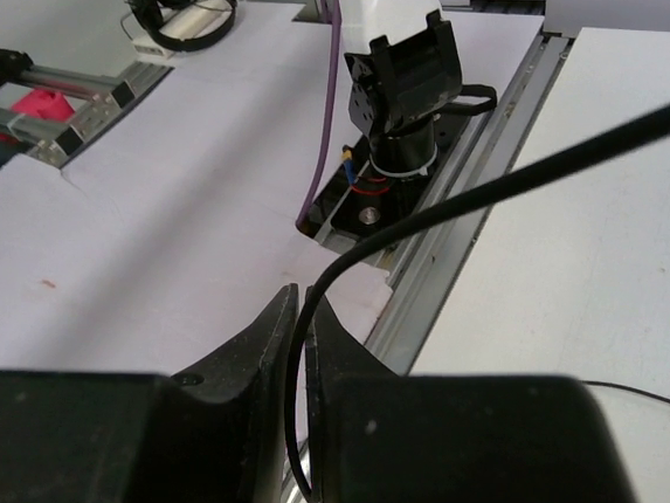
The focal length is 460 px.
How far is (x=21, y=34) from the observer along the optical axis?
1566mm

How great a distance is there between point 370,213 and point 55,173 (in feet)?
1.511

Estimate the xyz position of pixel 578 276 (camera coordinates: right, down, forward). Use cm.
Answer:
(18.8, 1.9, 35.8)

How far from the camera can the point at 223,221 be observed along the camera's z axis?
0.484 metres

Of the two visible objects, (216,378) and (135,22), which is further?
(135,22)

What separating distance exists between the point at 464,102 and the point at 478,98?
0.050 feet

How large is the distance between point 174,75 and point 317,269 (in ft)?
1.573

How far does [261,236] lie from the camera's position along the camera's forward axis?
1.503 ft

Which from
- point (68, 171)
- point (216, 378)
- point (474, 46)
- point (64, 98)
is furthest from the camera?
point (64, 98)

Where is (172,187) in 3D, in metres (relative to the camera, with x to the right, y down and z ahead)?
(-0.194, -0.076, 0.539)

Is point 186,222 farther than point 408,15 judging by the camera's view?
Yes

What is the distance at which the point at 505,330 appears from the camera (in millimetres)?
344

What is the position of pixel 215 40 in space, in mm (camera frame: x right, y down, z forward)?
(-195, -345, 736)

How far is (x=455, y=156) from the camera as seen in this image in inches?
18.51

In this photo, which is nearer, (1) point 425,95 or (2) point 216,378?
(2) point 216,378

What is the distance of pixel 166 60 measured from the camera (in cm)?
73.8

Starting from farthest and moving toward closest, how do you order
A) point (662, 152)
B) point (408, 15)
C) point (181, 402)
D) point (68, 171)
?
point (68, 171), point (662, 152), point (408, 15), point (181, 402)

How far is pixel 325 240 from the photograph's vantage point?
0.439m

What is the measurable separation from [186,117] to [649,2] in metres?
0.585

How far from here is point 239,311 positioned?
0.408 meters

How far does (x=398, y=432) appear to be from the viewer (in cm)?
3.2

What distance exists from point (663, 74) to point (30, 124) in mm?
813
